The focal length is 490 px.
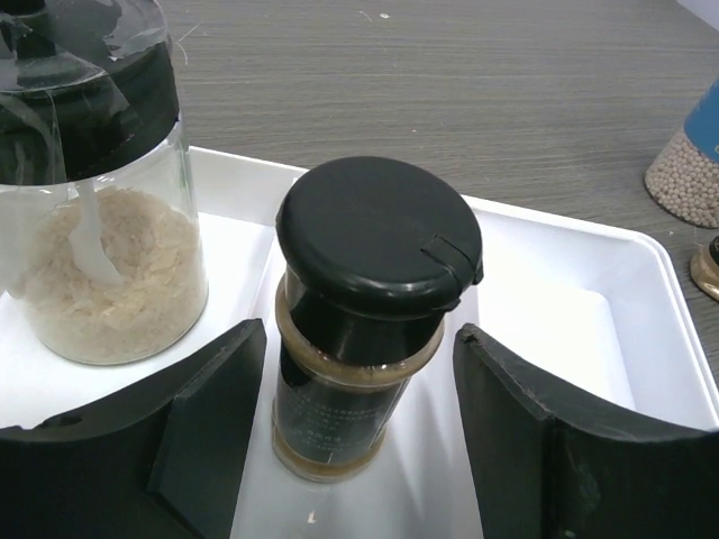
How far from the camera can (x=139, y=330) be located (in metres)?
0.165

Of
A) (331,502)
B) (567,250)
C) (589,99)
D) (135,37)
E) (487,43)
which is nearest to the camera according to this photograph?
(135,37)

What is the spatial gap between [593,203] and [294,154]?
0.591ft

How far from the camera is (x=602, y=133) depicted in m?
0.346

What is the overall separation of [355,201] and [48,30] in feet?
0.259

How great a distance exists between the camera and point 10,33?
105mm

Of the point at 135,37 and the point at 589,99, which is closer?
the point at 135,37

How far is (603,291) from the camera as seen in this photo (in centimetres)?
23.3

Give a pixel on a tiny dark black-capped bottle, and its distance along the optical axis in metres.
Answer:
(371, 326), 0.092 metres

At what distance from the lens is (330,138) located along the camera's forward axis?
290 millimetres

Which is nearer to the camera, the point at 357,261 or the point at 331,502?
the point at 357,261

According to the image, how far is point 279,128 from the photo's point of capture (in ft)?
0.946

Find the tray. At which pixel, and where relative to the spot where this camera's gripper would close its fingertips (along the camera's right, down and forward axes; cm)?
(581, 304), offset (10.8, -0.3, 8.3)

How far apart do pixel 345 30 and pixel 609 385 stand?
0.319 metres

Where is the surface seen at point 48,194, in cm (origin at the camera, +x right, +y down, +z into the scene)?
(-7.3, -1.8, 11.4)

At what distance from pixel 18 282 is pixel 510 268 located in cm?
19.4

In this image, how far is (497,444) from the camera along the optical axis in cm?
10.1

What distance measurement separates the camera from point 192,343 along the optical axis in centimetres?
18.8

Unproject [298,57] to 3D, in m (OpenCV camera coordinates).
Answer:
(-0.043, -0.149, 0.344)
